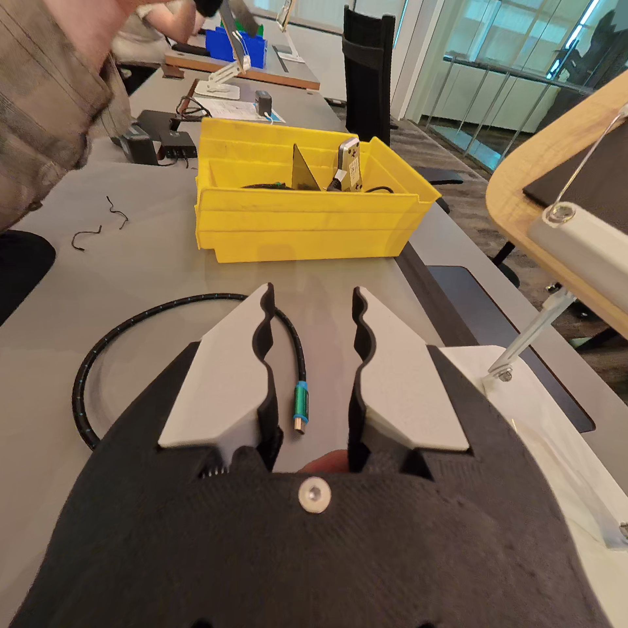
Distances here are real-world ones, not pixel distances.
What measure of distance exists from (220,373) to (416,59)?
5487 mm

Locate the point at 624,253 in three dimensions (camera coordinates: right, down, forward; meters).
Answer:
(0.139, -0.027, 0.118)

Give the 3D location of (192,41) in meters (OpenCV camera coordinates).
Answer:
(-0.717, -1.611, 1.555)

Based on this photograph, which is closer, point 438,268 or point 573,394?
point 573,394

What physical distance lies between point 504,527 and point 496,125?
570.2 centimetres

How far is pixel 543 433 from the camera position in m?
0.246

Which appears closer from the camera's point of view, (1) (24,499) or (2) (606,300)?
(2) (606,300)

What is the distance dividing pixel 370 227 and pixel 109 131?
0.282 m

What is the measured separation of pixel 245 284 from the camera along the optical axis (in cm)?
32.0

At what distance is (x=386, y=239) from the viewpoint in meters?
0.369

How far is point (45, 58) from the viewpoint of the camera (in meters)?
0.186

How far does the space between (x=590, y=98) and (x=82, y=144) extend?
0.394m

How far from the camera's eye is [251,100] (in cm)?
109.1

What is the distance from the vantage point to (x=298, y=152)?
1.316 ft

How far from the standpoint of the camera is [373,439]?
0.072m

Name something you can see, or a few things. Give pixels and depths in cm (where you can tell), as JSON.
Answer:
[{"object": "grey table", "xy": [142, 271], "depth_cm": 30.6}, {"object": "small silver box", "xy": [350, 163], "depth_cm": 42.9}, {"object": "yellow bin", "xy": [305, 217], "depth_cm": 30.8}, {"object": "black braided HDMI cable", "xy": [85, 367]}]

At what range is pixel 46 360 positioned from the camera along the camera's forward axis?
8.77 inches

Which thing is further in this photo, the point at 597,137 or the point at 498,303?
the point at 498,303
